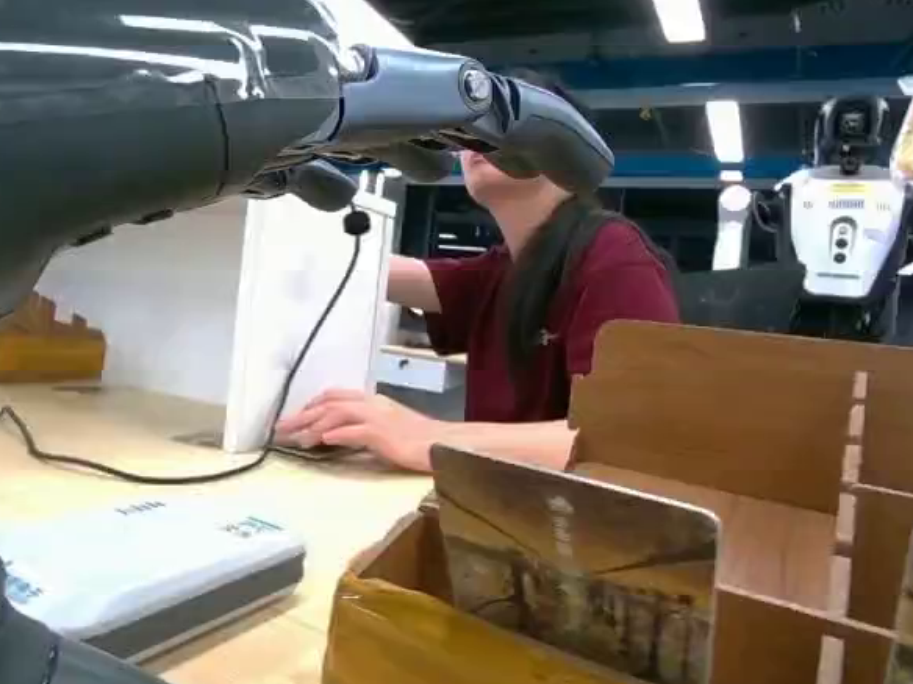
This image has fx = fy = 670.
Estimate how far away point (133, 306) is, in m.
0.890
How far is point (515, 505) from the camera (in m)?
0.130
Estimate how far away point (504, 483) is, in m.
0.129
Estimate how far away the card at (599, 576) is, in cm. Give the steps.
Actual size ≈ 5.5 cm
Edges: (445, 536), (712, 606)
Size in pixels = sqrt((712 - 445)^2 + (606 - 536)^2) = 276 px
Depth = focal length * actual size / size in pixels = 670 * 5.5 / 276 = 13.4 cm
